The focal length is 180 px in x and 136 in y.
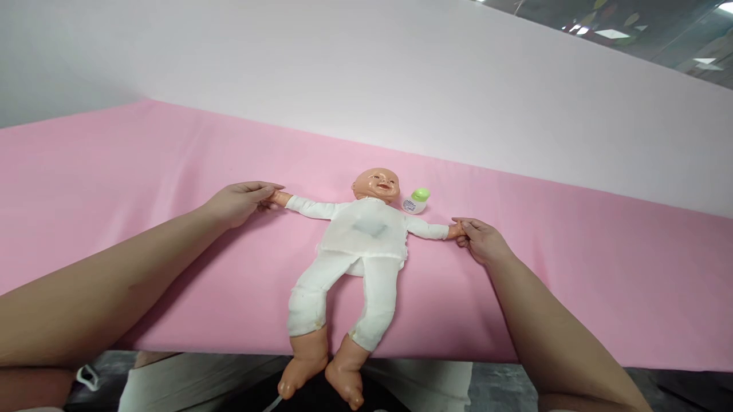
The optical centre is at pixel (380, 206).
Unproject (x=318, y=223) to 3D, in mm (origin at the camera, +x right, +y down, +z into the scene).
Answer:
(-141, 51, 407)

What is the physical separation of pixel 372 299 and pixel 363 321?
33 mm

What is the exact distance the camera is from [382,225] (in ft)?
1.155

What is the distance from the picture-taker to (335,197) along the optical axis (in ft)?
1.595

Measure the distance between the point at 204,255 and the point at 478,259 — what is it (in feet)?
1.746

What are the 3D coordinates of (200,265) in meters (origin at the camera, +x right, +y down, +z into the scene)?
(-0.303, 0.129, 0.299)

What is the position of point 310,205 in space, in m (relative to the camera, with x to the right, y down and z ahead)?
(-0.154, -0.003, 0.395)

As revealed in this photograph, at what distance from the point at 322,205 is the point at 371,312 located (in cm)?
28.1

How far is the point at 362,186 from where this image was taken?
404 mm

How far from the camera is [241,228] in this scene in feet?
1.202

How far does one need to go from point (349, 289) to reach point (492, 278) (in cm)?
29.2

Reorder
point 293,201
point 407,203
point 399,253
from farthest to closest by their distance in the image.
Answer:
point 407,203
point 293,201
point 399,253

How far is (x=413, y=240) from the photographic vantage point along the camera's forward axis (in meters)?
0.421

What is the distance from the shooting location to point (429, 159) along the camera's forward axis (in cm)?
76.9

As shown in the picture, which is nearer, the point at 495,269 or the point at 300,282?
the point at 300,282

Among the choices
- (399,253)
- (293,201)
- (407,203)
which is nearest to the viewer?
(399,253)

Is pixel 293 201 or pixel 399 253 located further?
pixel 293 201

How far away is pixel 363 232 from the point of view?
33.2 centimetres

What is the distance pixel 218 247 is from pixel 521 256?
2.233 ft

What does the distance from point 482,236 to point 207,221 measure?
50.0 centimetres

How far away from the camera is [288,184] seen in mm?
479

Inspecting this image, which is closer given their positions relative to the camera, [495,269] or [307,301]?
[307,301]

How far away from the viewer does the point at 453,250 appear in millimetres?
430
